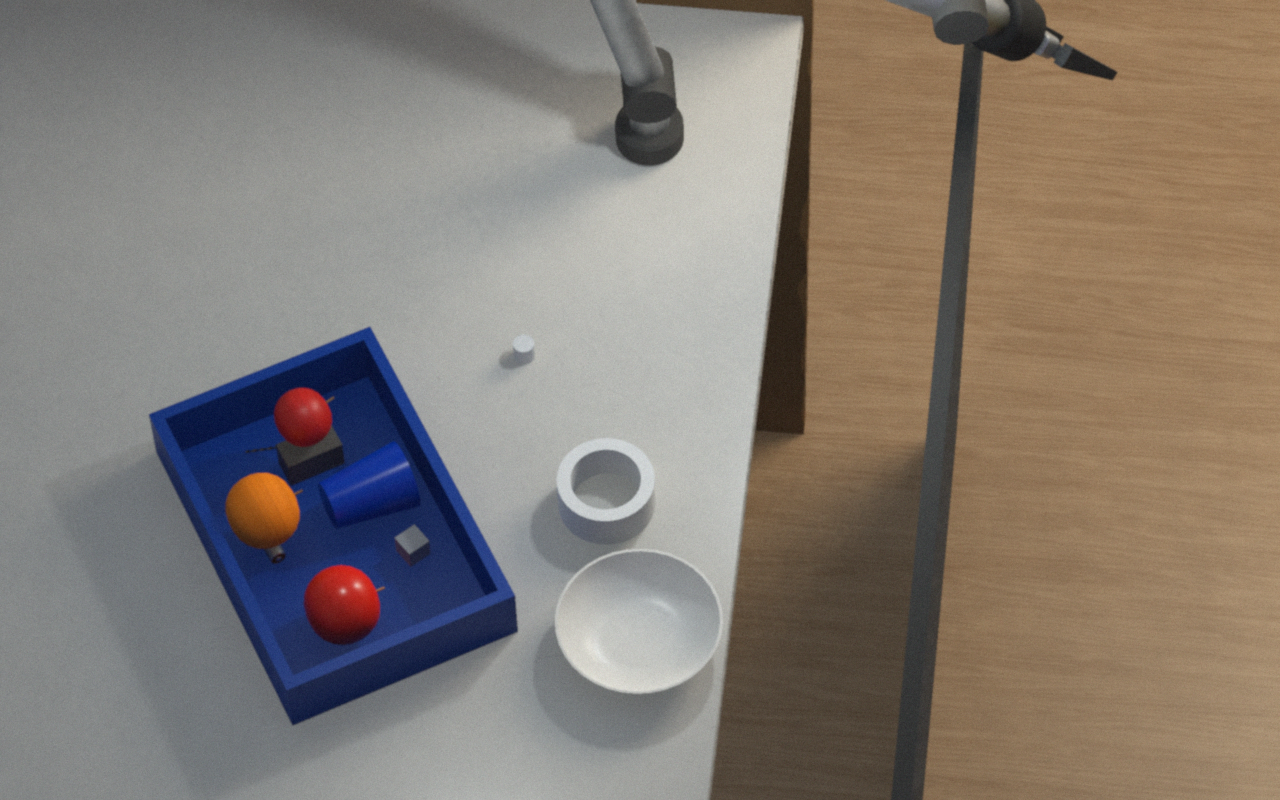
Distance, the spot at pixel <1022, 736> to the cap at <523, 349>? -> 109 centimeters
I'm wondering how far the block at <412, 545> is from the spot at pixel <133, 357>. -> 41 centimeters
Estimate the distance from the camera to the bowl at <638, 621>. -> 490 centimeters
